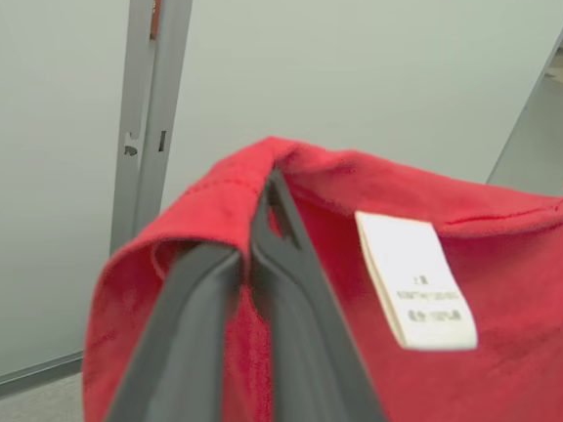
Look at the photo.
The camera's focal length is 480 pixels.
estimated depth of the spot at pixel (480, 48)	1.005 metres
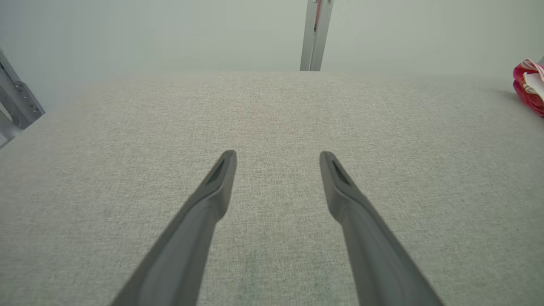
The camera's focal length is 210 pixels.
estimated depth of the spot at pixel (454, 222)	0.177 metres
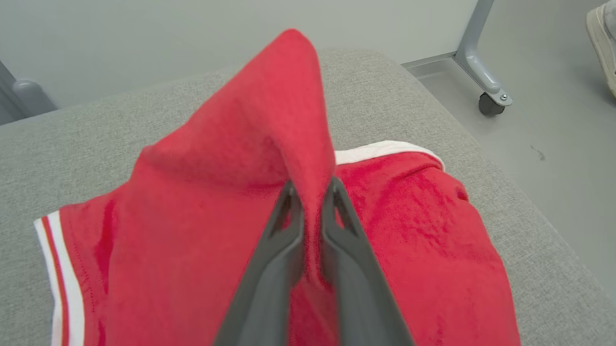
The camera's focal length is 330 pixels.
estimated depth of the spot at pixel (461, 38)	0.799 metres
